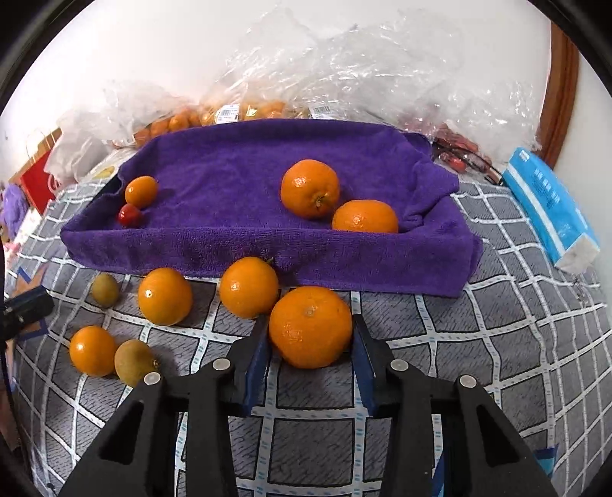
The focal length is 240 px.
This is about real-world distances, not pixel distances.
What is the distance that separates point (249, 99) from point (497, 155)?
0.436 meters

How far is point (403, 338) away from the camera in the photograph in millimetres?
117

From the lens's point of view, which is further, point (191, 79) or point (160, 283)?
point (191, 79)

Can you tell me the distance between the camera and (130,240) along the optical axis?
4.78 inches

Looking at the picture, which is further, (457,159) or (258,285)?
(457,159)

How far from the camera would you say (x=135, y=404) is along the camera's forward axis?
0.155ft

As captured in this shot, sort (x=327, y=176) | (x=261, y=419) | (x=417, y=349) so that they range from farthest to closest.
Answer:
(x=327, y=176) → (x=417, y=349) → (x=261, y=419)

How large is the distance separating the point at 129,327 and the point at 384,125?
32.2 cm

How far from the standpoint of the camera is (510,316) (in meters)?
0.114

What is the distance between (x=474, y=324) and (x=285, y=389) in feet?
0.391

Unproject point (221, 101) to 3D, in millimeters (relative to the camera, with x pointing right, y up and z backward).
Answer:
(-160, 285, -330)

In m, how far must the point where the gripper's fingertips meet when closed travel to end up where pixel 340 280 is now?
0.030

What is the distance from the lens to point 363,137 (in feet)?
0.822

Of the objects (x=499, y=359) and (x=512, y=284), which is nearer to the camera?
(x=499, y=359)

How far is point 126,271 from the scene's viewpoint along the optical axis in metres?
0.138

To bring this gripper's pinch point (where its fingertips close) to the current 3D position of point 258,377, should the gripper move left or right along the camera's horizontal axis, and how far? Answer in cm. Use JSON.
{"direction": "left", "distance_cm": 2.1}

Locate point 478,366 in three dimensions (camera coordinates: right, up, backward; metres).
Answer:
(0.096, -0.061, -0.100)

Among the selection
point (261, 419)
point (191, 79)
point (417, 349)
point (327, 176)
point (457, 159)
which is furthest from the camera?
point (191, 79)

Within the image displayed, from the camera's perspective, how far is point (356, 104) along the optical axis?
0.874 feet

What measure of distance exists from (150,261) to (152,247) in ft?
0.043

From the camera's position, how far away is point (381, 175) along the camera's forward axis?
8.71 inches

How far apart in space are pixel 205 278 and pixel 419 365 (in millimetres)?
138

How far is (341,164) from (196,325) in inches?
7.97

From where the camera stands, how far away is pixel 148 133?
0.315m

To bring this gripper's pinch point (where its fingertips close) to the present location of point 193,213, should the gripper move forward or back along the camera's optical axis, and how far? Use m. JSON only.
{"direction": "forward", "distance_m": 0.051}

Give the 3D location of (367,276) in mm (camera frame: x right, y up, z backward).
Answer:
(32, -9, -130)

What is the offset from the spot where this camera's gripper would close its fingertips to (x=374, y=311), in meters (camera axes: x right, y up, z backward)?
(0.035, 0.008, -0.001)
